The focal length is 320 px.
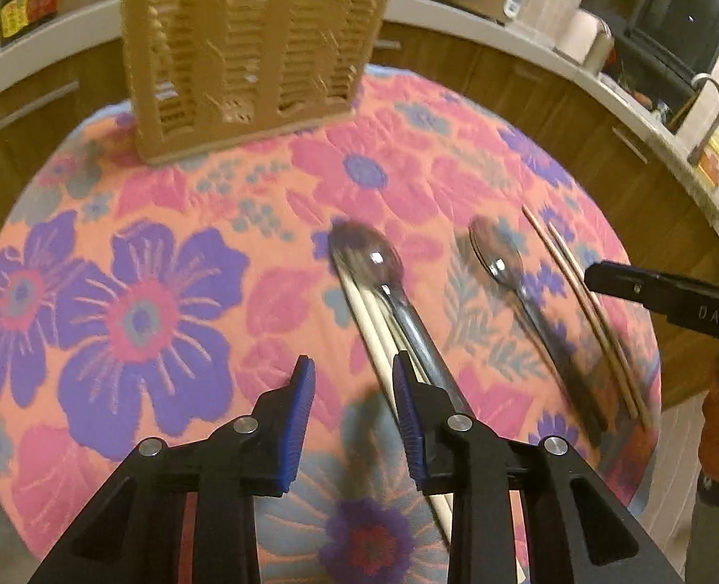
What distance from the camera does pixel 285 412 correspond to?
0.08 meters

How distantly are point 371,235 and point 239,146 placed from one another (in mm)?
119

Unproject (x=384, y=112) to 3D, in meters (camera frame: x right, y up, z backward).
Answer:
(0.025, 0.173, -0.276)

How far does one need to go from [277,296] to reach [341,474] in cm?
8.7

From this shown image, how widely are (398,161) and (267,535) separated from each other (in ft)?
0.82

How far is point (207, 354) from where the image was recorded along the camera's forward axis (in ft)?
0.42

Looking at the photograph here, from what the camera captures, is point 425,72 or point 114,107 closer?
point 114,107

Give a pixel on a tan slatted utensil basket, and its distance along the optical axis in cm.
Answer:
(251, 43), 14.4 cm

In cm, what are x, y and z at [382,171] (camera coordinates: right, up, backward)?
(1.7, 8.8, -22.2)

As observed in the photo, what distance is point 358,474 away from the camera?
0.12m

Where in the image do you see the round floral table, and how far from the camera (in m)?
(147, 304), 0.130 m

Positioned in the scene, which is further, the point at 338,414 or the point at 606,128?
the point at 606,128

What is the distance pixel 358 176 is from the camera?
21.2 cm

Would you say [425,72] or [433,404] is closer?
[433,404]

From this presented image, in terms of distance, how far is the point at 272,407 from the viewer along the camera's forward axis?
8.5 cm

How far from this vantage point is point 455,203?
0.22 metres

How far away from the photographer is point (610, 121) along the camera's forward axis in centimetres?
62.8

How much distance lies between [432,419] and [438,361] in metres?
0.07

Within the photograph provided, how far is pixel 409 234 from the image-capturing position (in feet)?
0.64

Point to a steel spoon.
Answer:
(377,273)
